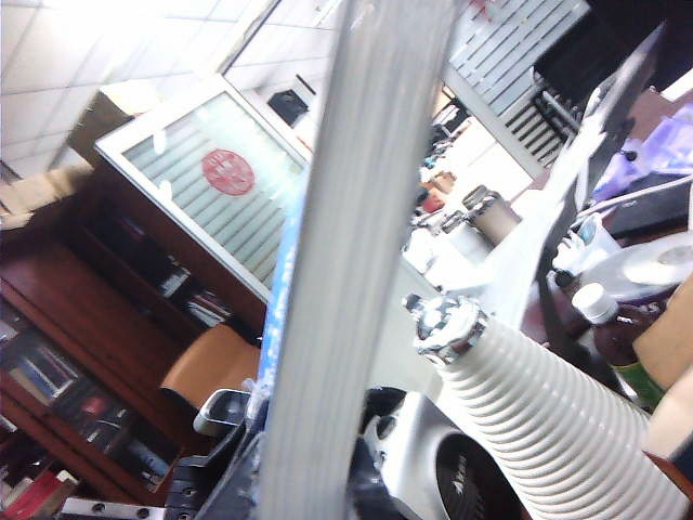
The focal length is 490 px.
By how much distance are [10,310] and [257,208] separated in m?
1.303

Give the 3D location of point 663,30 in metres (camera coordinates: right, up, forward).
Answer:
(0.337, 0.247, 0.534)

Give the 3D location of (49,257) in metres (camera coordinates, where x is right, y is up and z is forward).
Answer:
(-1.646, 0.006, 2.686)

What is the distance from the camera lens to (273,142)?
275.3 cm

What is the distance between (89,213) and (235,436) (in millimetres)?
2916

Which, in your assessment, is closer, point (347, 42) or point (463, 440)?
point (347, 42)

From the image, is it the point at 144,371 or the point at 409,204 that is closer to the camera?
the point at 409,204

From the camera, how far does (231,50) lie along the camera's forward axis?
2683 millimetres

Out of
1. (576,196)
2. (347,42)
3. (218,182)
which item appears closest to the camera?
(347,42)

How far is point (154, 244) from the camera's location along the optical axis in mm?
2833

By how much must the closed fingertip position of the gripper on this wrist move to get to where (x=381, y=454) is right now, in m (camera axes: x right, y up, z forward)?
(0.047, -0.219, 0.549)

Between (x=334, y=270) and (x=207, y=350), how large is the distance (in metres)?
2.758

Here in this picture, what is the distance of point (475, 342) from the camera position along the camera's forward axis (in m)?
0.458

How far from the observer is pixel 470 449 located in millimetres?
652

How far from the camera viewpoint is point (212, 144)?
249.0 cm

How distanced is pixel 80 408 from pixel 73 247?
0.946 m

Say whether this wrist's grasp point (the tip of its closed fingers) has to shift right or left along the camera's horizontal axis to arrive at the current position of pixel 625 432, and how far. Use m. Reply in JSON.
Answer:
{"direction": "right", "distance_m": 0.259}

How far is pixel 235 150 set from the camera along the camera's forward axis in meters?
2.567

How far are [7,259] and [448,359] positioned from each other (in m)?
2.785

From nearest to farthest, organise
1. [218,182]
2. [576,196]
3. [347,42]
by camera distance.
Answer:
[347,42]
[576,196]
[218,182]

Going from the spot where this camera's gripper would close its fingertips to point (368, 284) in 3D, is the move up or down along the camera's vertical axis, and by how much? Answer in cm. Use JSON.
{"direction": "up", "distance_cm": 3.3}

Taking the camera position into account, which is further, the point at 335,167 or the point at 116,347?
the point at 116,347

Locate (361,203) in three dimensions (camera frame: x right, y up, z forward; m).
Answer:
(0.001, 0.008, 0.075)

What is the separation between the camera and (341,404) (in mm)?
81

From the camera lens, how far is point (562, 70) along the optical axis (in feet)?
7.913

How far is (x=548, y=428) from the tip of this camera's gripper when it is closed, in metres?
0.413

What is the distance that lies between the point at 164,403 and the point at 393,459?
2.354 metres
